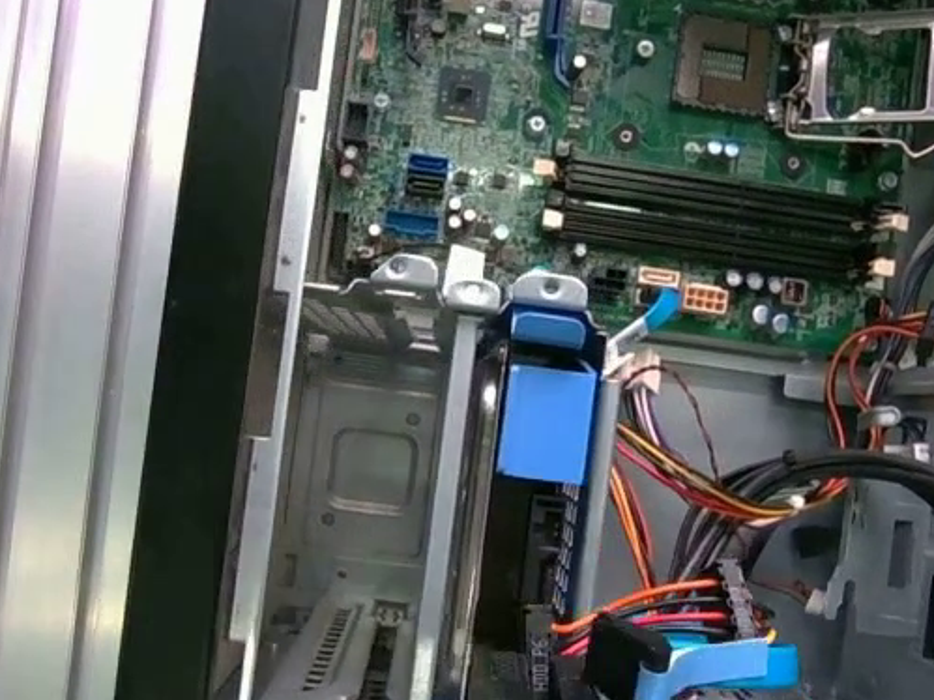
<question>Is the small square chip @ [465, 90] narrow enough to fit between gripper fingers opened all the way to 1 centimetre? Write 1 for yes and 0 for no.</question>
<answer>0</answer>
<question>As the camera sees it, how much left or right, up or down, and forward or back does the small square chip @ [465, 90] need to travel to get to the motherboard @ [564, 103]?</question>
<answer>Right by 4.3 centimetres / down by 0.4 centimetres / forward by 0.4 centimetres.</answer>
